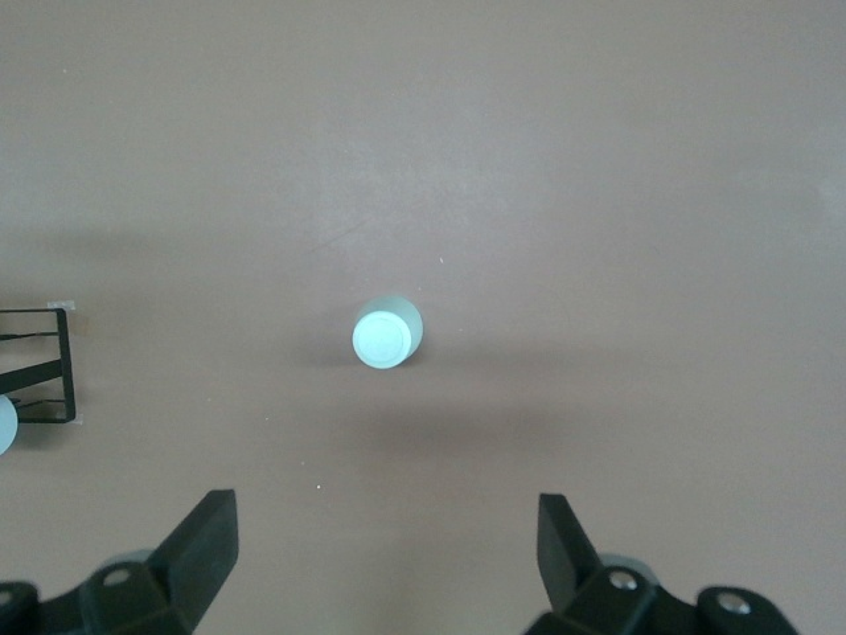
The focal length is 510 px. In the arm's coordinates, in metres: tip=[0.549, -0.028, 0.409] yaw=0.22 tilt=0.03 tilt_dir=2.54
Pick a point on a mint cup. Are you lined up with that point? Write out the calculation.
Mint cup: at (386, 334)
Going straight down, the gripper lands at: (421, 339)
Offset right in the image ≈ -0.031 m
Offset up in the image ≈ 0.016 m
Image right, in the arm's axes = (cos(yaw), sin(yaw)) = (cos(0.22), sin(0.22)) = (0.976, 0.218)
Image up, in the arm's axes = (-sin(yaw), cos(yaw)) = (-0.218, 0.976)
Move = offset right * image right + offset up * image up = -0.031 * (0.976, 0.218) + 0.016 * (-0.218, 0.976) = (-0.034, 0.009) m
New position = tip + move = (0.549, -0.028) + (-0.034, 0.009) = (0.515, -0.019) m
Distance to move = sqrt((-0.034)^2 + 0.009^2) = 0.035 m
Lined up (within 0.02 m)? 0.035 >= 0.02, so no
